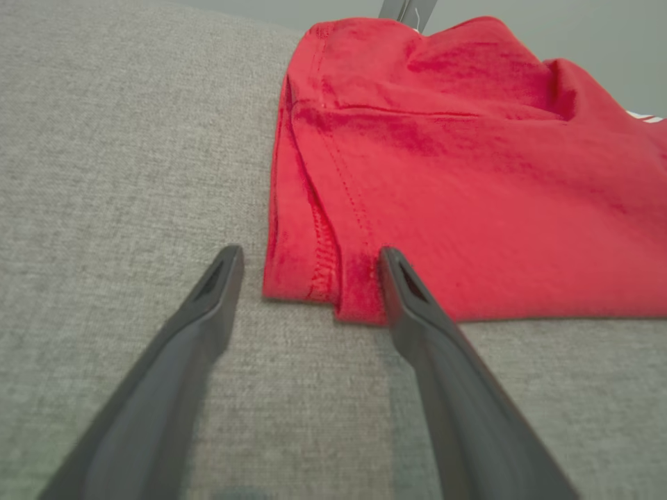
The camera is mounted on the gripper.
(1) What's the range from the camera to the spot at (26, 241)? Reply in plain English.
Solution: It's about 82 millimetres away.
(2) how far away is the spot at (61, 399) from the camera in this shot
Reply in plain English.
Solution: The depth is 67 millimetres.
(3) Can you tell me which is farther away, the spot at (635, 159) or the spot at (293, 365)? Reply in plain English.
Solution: The spot at (635, 159) is farther.
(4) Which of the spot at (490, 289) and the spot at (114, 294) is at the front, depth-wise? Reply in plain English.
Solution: The spot at (114, 294), by the look of it.
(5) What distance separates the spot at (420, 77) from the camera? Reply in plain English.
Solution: The camera is 197 millimetres from the spot at (420, 77).
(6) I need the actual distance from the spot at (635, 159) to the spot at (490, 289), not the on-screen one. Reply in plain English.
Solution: That's roughly 115 millimetres.
